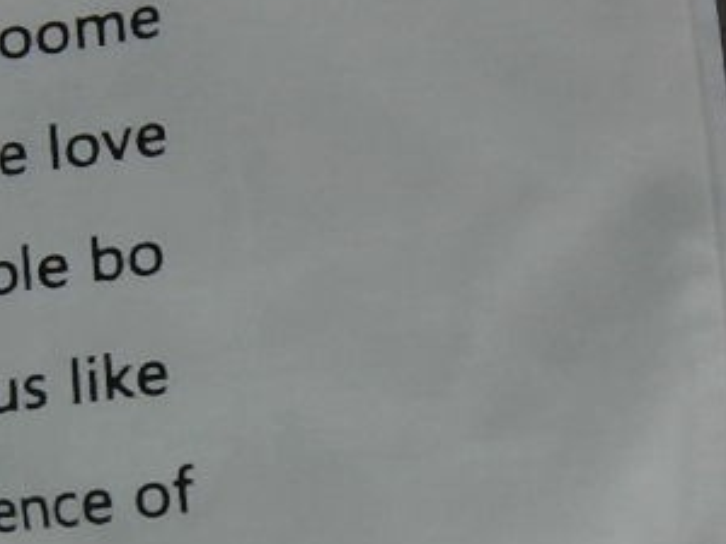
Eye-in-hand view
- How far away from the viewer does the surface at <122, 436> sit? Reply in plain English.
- The camera is separated from the surface at <122, 436> by 20.6 centimeters.
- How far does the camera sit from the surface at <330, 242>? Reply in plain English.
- The camera sees the surface at <330, 242> at a depth of 20.7 centimeters.
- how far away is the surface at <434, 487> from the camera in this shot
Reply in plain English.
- The range from the camera to the surface at <434, 487> is 19.7 centimeters.
